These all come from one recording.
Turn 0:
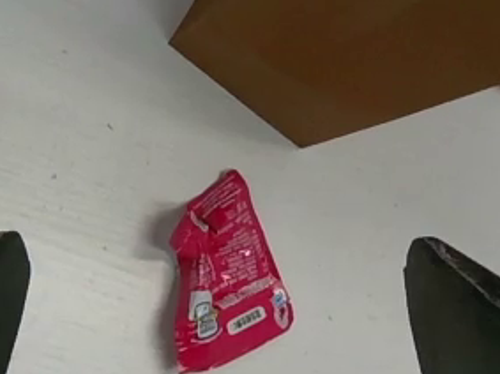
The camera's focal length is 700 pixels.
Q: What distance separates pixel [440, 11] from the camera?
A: 31 centimeters
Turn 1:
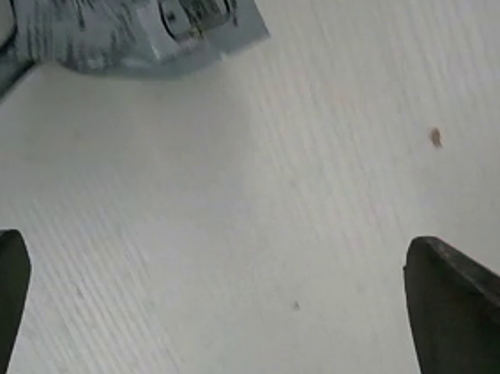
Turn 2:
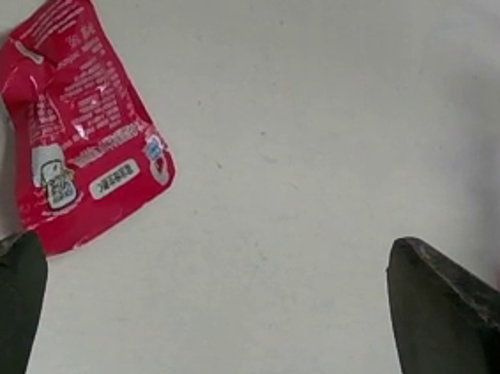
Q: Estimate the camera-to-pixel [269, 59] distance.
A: 39 centimeters
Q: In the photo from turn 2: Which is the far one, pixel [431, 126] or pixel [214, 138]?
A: pixel [431, 126]
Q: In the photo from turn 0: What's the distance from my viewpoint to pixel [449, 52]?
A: 33 centimeters
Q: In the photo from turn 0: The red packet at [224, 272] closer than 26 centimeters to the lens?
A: nope
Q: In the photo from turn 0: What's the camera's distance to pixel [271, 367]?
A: 42 centimeters
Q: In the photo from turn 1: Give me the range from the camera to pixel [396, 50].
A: 24 centimeters
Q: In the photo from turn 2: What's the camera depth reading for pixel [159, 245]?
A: 33 centimeters
